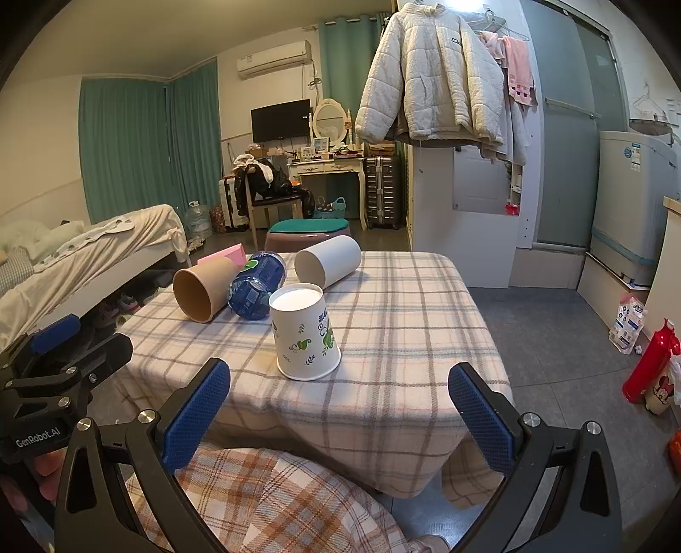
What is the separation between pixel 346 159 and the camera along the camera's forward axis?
227.7 centimetres

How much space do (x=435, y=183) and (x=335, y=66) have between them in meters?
2.182

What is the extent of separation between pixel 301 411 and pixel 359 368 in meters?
0.077

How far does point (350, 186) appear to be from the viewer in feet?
8.355

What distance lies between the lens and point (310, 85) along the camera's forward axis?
2.291 metres

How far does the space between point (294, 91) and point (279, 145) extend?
27.09 inches

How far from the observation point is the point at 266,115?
8.167 ft

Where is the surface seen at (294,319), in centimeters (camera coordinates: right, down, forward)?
(-4.1, 3.0, 23.2)

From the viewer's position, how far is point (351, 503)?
21.0 centimetres

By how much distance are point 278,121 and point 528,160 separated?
2.557m

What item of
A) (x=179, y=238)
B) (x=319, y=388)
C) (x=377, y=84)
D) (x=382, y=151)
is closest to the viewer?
(x=319, y=388)

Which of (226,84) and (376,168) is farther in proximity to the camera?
(226,84)

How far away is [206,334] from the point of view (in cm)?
33.7

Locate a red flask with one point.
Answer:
[651, 366]

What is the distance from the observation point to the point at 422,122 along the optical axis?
0.878 metres

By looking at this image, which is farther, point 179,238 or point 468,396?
point 179,238

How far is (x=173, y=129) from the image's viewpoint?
2783 mm

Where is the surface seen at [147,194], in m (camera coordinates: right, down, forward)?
(-2.632, -1.245, 2.703)
